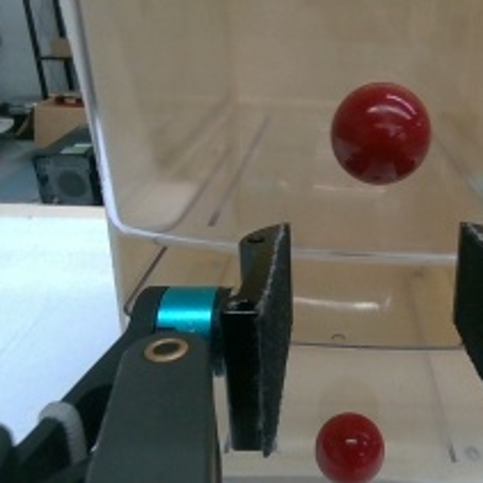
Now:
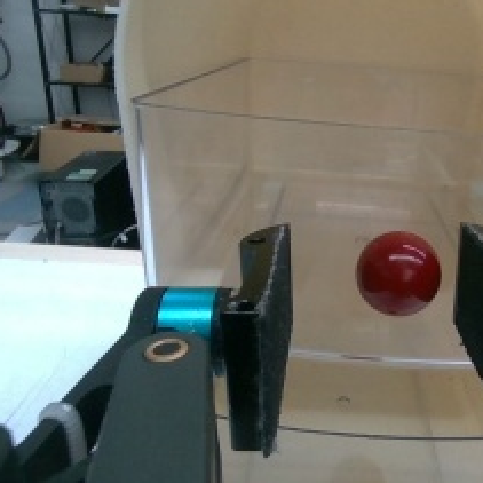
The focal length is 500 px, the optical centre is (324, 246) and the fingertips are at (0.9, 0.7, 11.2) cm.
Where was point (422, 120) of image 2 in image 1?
[416, 39]
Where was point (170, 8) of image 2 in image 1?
out of view
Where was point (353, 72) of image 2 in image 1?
out of view
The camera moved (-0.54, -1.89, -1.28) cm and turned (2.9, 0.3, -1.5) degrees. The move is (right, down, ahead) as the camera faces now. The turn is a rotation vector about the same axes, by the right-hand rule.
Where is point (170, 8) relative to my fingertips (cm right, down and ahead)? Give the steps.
In image 1: out of view, so can't triangulate
Depth by eye ≈ 13.6 cm
Right of the camera = (x - centre x) * depth / focal length = (170 - 324) * 13.6 / 500 = -4.2 cm
Down from the camera = (y - centre y) * depth / focal length = (8 - 246) * 13.6 / 500 = -6.5 cm
From the fingertips = (right, down, depth) - fingertips = (-4.2, -6.5, 13.6) - (0.9, 0.7, 11.2) = (-5.1, -7.2, 2.4) cm
Would closing now pinch that exact spot? no
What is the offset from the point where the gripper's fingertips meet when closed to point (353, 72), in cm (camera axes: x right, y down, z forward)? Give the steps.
In image 1: out of view, so can't triangulate
Depth by eye ≈ 25.3 cm
Right of the camera = (x - centre x) * depth / focal length = (353 - 324) * 25.3 / 500 = 1.5 cm
Down from the camera = (y - centre y) * depth / focal length = (72 - 246) * 25.3 / 500 = -8.8 cm
From the fingertips = (right, down, depth) - fingertips = (1.5, -8.8, 25.3) - (0.9, 0.7, 11.2) = (0.6, -9.5, 14.1) cm
Would closing now pinch that exact spot? no
